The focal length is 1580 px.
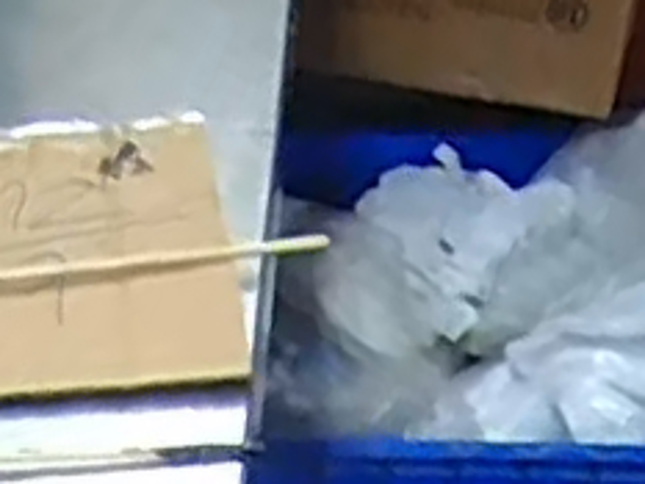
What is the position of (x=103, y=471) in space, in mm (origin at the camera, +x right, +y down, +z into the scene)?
(-81, 86, 582)

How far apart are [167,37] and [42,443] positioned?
26.6cm

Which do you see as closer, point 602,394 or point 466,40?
point 602,394

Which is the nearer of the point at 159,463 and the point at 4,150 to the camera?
the point at 159,463

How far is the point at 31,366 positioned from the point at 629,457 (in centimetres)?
74.6

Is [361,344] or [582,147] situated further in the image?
[582,147]

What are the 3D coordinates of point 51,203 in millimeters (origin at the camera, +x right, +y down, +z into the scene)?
(-121, -18, 702)

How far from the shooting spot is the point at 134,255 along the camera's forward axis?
0.676m

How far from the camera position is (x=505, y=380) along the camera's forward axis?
1.347 meters

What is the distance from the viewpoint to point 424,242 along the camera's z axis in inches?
54.03

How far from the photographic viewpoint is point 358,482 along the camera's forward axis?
1.282m

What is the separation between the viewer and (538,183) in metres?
1.448

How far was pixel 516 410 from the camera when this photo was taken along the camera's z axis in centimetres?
131.9

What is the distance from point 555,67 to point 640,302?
226 millimetres

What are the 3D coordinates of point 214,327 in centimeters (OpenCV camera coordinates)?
(-4.3, 3.5, 63.7)

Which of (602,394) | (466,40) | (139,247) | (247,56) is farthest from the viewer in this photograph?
(466,40)

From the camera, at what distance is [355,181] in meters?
1.602

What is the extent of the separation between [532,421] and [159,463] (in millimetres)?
760

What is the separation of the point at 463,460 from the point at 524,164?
1.220ft

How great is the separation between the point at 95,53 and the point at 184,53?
6.3 centimetres

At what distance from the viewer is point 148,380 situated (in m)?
0.614

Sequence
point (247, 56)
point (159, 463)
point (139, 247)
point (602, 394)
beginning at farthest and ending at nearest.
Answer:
point (602, 394) → point (247, 56) → point (139, 247) → point (159, 463)

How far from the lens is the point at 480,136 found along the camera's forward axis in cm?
153.1
